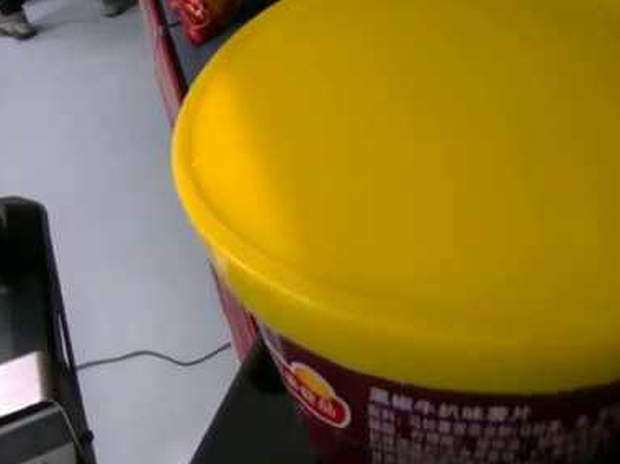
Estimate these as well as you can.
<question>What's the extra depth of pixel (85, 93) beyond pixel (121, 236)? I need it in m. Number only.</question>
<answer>0.48</answer>
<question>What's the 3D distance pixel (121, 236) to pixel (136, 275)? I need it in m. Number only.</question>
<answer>0.17</answer>
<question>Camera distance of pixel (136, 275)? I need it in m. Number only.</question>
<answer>1.61</answer>
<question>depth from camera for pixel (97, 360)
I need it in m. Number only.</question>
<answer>1.49</answer>
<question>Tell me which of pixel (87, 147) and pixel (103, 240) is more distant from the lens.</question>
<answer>pixel (87, 147)</answer>
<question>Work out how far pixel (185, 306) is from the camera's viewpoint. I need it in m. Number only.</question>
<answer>1.50</answer>
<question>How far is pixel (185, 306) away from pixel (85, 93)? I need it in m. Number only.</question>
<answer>1.13</answer>
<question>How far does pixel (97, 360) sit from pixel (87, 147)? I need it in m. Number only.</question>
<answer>0.84</answer>
